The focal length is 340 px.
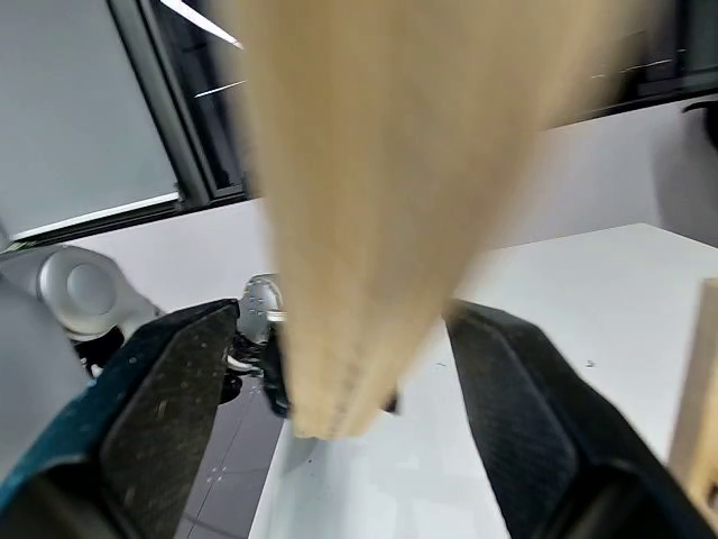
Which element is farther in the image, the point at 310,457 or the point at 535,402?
the point at 310,457

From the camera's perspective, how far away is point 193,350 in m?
0.077

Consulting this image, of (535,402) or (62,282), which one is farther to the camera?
(62,282)

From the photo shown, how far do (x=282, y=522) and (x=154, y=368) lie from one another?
13.68 inches

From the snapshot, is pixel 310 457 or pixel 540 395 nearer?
pixel 540 395

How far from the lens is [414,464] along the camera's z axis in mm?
355

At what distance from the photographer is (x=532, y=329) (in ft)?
0.233

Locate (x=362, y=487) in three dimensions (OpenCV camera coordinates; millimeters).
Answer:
(9, 202, 346)

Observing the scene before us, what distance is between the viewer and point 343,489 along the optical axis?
1.152 ft

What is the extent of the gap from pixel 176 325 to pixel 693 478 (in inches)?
9.95

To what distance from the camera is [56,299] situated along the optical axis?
25.2 centimetres

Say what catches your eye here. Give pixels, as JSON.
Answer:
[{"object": "leg", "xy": [360, 192]}]

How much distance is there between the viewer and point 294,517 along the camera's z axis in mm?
336

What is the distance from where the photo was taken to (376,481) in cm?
34.9

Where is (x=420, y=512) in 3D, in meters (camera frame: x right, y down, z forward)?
(0.060, 0.204, 0.311)

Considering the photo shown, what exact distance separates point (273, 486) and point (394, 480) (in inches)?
5.25

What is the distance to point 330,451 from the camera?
0.396m

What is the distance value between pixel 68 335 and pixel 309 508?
26.5 centimetres
